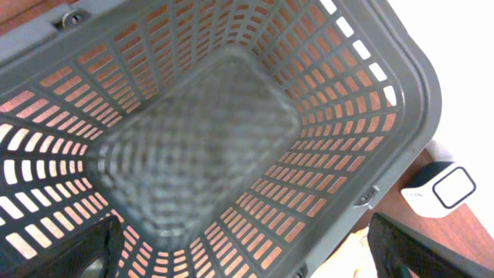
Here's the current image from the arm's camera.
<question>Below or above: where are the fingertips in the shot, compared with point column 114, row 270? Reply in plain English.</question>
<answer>In the shot, the fingertips are above point column 114, row 270.</answer>
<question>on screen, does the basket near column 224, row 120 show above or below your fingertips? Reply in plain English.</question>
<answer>In the picture, the basket near column 224, row 120 is above the fingertips.</answer>
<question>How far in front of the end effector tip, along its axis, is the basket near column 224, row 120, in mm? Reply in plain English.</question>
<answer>The basket is 367 mm ahead.</answer>
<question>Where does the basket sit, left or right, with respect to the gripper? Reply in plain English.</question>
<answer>My answer: left.</answer>
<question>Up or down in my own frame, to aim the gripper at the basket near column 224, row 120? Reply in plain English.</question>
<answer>Go down.</answer>
